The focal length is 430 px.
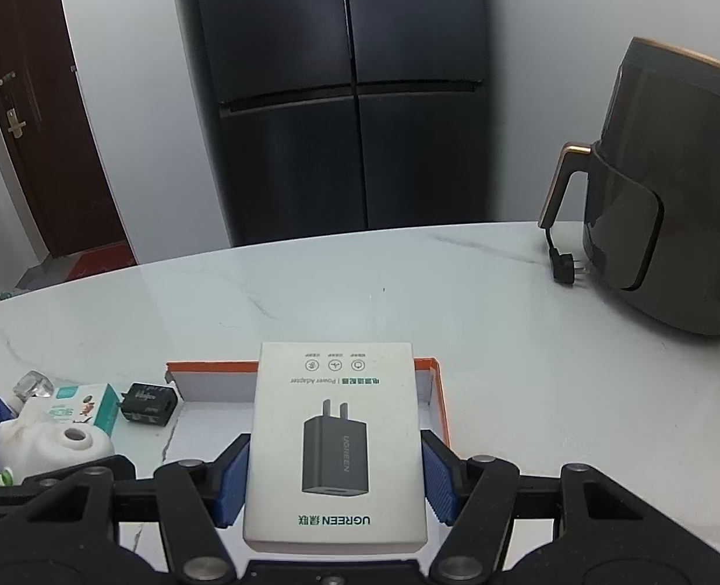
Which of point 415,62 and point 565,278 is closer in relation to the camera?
point 565,278

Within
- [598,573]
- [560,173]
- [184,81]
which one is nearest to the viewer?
[598,573]

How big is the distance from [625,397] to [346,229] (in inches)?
46.27

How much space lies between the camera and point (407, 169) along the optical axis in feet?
4.398

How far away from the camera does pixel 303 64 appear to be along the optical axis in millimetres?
1123

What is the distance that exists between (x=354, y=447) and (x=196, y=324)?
1.292 feet

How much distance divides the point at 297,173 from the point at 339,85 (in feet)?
0.997

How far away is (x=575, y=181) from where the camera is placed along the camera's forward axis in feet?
3.105

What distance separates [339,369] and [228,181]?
131.0 centimetres

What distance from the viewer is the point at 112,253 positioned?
2.146 metres

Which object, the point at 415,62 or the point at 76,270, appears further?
the point at 76,270

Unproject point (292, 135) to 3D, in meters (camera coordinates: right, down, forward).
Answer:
(-0.195, -0.471, 1.235)

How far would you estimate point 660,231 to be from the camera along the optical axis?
35.2cm

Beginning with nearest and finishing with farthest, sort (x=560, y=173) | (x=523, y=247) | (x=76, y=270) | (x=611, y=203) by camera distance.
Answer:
(x=611, y=203) < (x=560, y=173) < (x=523, y=247) < (x=76, y=270)

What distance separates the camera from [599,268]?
0.464m

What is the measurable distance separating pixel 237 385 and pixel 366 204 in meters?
1.110

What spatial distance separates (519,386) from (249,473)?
307mm

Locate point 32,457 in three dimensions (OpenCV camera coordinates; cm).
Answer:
(-12.7, 6.1, 12.5)

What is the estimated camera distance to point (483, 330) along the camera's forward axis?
1.409 ft

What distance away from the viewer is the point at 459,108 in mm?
1240

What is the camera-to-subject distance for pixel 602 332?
41.5 cm

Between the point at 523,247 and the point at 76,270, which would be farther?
the point at 76,270

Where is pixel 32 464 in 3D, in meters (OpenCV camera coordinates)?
(-0.127, 0.063, 0.124)
